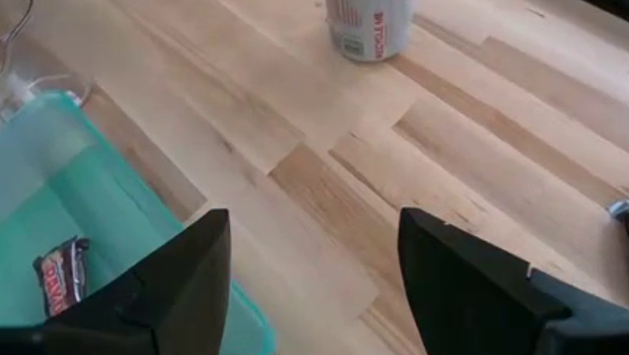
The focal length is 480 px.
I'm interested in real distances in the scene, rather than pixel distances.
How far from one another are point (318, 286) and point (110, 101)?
0.809ft

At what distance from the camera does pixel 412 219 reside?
10.3 cm

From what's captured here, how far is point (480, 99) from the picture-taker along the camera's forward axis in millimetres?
367

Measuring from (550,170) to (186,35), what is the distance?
320 millimetres

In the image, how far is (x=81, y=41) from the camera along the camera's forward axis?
1.452 feet

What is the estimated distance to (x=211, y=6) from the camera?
43.8 centimetres

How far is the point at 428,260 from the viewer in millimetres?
92

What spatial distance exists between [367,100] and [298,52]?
7.7cm

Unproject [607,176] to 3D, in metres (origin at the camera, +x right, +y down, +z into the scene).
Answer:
(0.196, -0.001, 0.335)

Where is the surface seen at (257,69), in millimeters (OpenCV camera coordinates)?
(-50, -93, 403)

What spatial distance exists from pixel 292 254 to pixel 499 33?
0.24m

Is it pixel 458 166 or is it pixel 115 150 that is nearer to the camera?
pixel 458 166

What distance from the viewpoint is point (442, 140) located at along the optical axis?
1.176ft

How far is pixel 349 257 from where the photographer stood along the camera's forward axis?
13.15 inches

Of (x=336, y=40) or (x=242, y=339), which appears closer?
(x=242, y=339)

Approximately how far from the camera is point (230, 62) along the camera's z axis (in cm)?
41.0

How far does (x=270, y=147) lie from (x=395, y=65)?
0.12m

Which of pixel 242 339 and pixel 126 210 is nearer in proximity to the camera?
pixel 242 339

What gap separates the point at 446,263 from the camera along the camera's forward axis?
8.5 cm

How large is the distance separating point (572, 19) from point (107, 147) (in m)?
0.39

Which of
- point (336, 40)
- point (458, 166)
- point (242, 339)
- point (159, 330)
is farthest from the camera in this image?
point (336, 40)

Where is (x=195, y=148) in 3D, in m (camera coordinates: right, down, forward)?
(-0.097, -0.023, 0.381)

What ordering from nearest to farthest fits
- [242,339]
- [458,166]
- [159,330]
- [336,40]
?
[159,330]
[242,339]
[458,166]
[336,40]
